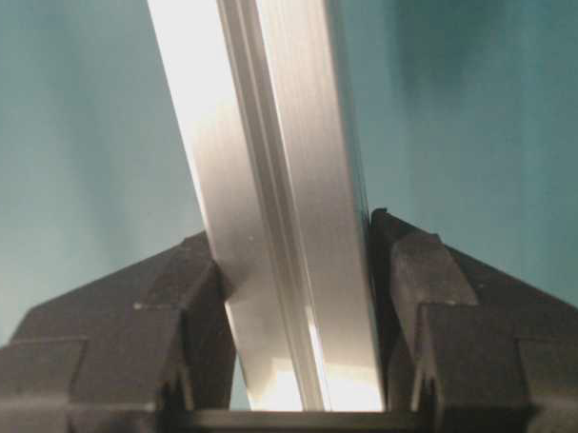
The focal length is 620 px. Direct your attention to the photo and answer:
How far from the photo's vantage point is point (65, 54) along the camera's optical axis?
24.7cm

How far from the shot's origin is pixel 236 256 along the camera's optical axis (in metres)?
0.123

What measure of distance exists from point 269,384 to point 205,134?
0.181 feet

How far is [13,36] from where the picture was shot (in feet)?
0.811

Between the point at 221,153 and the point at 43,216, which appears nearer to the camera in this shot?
the point at 221,153

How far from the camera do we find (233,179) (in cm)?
11.7

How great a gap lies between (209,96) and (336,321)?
0.167ft

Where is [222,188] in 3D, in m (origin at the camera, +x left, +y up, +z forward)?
(0.013, 0.005, 0.118)

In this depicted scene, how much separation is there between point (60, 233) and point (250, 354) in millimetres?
181

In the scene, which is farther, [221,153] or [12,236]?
[12,236]

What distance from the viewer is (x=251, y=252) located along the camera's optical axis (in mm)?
122

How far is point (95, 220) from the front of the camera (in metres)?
0.278

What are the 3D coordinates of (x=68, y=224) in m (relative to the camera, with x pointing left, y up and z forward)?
(0.100, -0.003, 0.280)

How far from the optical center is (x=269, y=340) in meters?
0.129

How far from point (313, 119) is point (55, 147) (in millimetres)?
184

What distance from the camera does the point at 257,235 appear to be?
0.120 meters

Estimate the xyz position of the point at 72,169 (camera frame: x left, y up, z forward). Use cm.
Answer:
(9.4, 2.0, 26.8)

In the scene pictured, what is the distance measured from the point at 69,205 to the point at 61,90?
0.170 ft

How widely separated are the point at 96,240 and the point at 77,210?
1.6cm

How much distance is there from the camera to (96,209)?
0.275 meters
